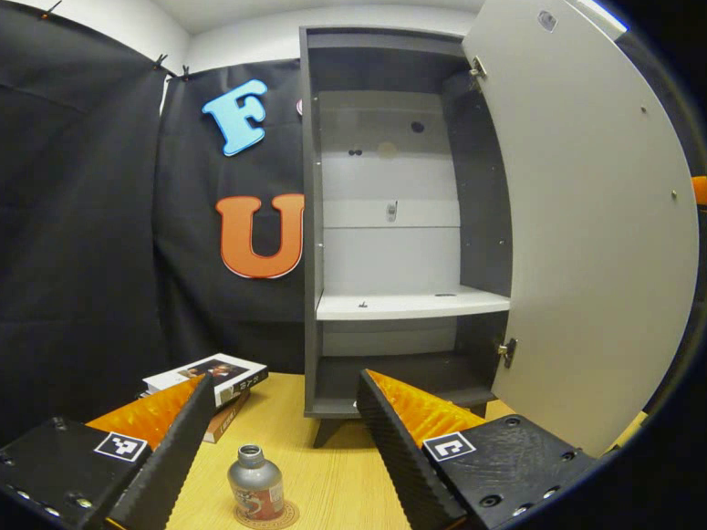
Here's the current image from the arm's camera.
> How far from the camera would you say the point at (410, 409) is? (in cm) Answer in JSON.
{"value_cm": 11.6}
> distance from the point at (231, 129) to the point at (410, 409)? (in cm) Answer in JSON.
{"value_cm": 106.8}
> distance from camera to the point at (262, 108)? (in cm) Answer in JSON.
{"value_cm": 87.4}
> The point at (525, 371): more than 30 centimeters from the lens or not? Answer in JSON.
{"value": true}
